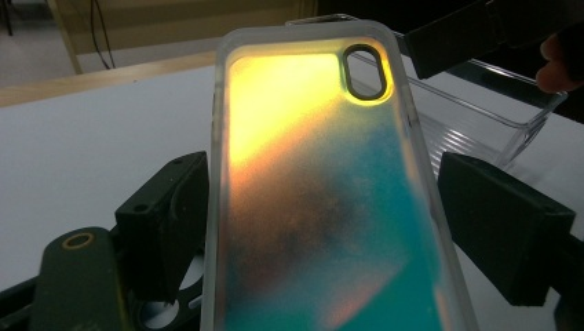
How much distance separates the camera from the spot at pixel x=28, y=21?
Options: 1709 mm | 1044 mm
1709 mm

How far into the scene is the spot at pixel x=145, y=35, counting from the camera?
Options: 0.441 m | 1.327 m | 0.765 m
1.327 m

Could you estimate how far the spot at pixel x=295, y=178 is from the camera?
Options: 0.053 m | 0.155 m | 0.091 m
0.091 m

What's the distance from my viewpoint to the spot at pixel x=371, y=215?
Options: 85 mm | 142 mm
85 mm

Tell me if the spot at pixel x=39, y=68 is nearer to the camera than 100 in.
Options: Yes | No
Yes

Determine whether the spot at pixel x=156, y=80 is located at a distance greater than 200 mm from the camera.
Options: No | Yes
Yes

